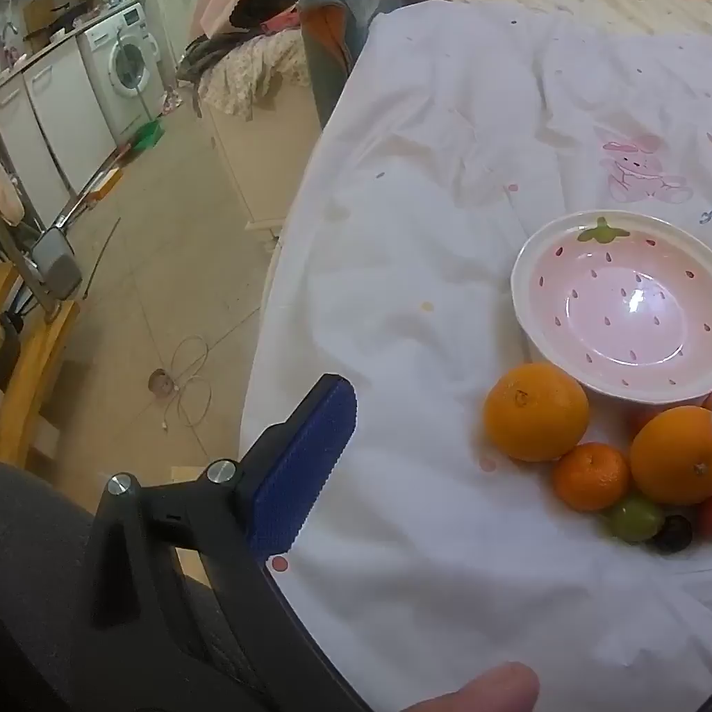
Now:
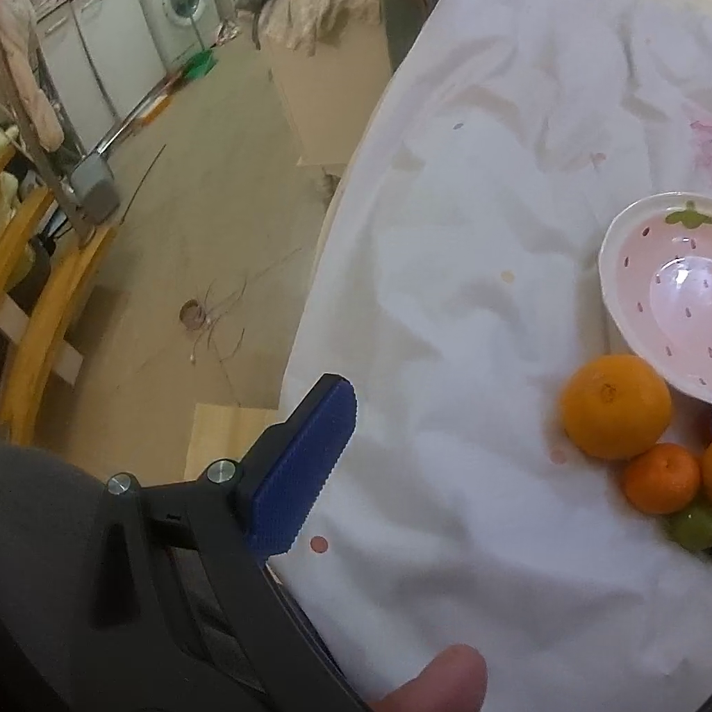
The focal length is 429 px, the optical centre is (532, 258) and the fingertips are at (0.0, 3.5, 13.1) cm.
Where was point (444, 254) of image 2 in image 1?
[370, 293]
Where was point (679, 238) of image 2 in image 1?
[593, 253]
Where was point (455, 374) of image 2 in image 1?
[386, 398]
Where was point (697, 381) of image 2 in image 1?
[620, 383]
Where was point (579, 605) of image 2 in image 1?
[527, 602]
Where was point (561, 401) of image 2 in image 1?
[484, 413]
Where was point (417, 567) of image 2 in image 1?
[368, 577]
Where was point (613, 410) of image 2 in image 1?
[528, 414]
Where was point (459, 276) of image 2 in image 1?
[384, 310]
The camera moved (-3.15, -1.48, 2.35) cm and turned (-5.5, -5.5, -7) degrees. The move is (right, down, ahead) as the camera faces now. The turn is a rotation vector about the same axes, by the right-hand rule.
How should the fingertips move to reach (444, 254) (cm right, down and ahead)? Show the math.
Same point in image 1: (370, 293)
Lens distortion: too large to triangulate
Depth by eye ~ 30.1 cm
Right of the camera = (x - centre x) * depth / focal length = (444 - 532) * 30.1 / 429 = -6.2 cm
Down from the camera = (y - centre y) * depth / focal length = (254 - 258) * 30.1 / 429 = -0.3 cm
Offset = (right, down, depth) - fingertips = (-6.2, -0.3, 30.1) - (0.0, 3.5, 13.1) = (-6.2, -3.8, 17.0) cm
Would the fingertips close on that exact spot? no
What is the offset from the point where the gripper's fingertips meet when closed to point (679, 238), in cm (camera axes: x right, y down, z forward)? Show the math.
Same point in image 1: (593, 253)
Lens distortion: too large to triangulate
Depth by eye ~ 35.5 cm
Right of the camera ~ 12.7 cm
Down from the camera ~ -1.7 cm
Offset = (right, down, depth) - fingertips = (12.7, -1.7, 35.5) - (0.0, 3.5, 13.1) = (12.7, -5.2, 22.4) cm
Would the fingertips close on that exact spot? no
